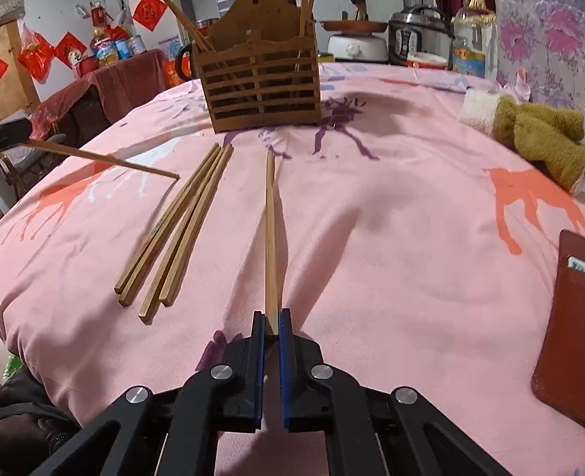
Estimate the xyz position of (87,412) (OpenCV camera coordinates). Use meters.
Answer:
(-0.106, 0.091, 0.089)

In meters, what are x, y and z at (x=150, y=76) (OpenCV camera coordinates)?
(-1.079, -1.282, 1.635)

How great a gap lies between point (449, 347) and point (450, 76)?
0.69 m

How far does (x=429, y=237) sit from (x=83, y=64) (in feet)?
6.70

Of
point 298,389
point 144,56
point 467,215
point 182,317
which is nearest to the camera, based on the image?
point 298,389

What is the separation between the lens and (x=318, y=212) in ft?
0.61

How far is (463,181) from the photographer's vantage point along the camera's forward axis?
0.20 meters

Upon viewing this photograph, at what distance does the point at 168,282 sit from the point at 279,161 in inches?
6.06

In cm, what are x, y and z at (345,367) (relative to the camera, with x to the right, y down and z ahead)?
(2.4, 5.7, 10.9)

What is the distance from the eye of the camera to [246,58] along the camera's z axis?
264mm

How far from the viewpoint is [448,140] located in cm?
25.8

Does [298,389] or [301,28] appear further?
[301,28]

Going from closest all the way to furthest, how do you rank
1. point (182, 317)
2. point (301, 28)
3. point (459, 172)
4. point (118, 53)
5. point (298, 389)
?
point (298, 389) < point (182, 317) < point (459, 172) < point (301, 28) < point (118, 53)

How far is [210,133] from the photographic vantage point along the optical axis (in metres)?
0.34

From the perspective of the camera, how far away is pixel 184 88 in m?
0.64

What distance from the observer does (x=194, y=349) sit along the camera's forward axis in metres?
0.12

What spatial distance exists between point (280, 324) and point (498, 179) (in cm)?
23.7

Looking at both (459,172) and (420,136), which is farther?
(420,136)

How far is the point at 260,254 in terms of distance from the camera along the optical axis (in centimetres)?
16.3

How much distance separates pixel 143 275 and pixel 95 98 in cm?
187.1

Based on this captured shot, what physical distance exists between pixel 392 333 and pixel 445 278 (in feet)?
0.16

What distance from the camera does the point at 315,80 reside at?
0.906ft

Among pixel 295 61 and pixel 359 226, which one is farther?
pixel 295 61
